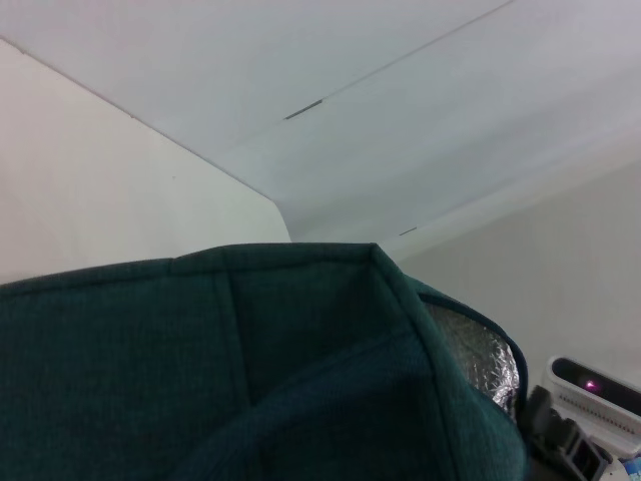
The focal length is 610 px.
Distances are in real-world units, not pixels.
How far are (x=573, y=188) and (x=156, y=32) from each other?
1.175 meters

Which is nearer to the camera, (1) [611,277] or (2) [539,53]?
(2) [539,53]

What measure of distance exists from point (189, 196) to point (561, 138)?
2.230 feet

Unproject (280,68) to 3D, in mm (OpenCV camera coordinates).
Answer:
(-30, -155, 541)

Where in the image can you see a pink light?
(589,384)

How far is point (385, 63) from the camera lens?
0.590 m

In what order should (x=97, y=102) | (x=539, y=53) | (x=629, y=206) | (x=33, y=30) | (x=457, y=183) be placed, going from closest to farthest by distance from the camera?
1. (x=33, y=30)
2. (x=97, y=102)
3. (x=539, y=53)
4. (x=457, y=183)
5. (x=629, y=206)

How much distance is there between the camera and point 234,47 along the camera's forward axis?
0.493 metres

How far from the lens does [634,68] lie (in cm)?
81.3

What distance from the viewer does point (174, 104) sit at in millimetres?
544

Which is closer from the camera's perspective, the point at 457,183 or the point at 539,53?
the point at 539,53

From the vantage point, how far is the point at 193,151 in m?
0.640

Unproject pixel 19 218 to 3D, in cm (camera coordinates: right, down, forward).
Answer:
(-16.7, -1.4, 34.9)

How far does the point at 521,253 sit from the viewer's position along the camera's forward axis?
1.409 m

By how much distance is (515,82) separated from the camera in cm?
73.1

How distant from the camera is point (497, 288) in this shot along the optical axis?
141.6 centimetres

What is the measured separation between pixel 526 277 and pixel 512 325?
0.115m

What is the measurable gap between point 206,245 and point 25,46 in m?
0.235
